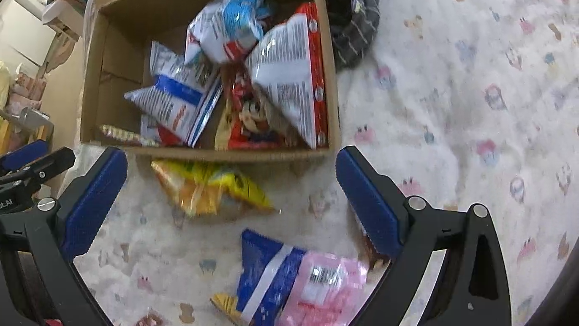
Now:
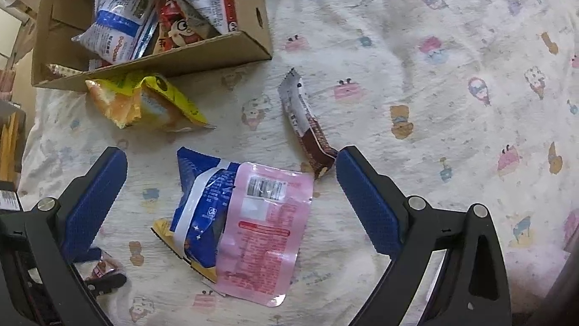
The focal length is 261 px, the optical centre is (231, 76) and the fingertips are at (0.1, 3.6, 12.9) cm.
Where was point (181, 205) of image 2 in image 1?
[245, 285]
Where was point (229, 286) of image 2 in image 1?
out of view
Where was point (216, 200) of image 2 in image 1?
[282, 286]
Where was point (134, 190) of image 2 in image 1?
[189, 259]
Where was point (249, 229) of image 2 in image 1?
[307, 309]
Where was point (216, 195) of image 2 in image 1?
[282, 282]
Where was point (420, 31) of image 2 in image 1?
[478, 132]
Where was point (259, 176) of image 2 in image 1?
[321, 265]
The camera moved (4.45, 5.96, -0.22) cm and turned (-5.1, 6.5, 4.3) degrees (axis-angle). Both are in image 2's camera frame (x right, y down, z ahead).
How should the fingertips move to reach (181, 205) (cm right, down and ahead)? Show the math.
Same point in image 1: (245, 285)
Lens distortion: too large to triangulate
Estimated depth ≈ 17.3 cm
Right of the camera ≈ -3.7 cm
Down from the camera ≈ 9.5 cm
From the fingertips = (right, down, depth) - fingertips = (-3.7, 9.5, 17.3) - (0.1, 3.6, 12.9) = (-3.8, 5.9, 4.4) cm
Between the fingers? no
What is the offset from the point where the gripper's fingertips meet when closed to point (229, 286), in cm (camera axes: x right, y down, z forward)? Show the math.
Same point in image 1: out of view, so can't triangulate
Estimated depth ≈ 14.9 cm
Right of the camera ≈ -0.2 cm
Down from the camera ≈ 15.7 cm
From the fingertips = (right, down, depth) - fingertips = (-0.2, 15.7, 14.9) - (0.1, 3.6, 12.9) = (-0.3, 12.1, 2.0) cm
Between the fingers? no
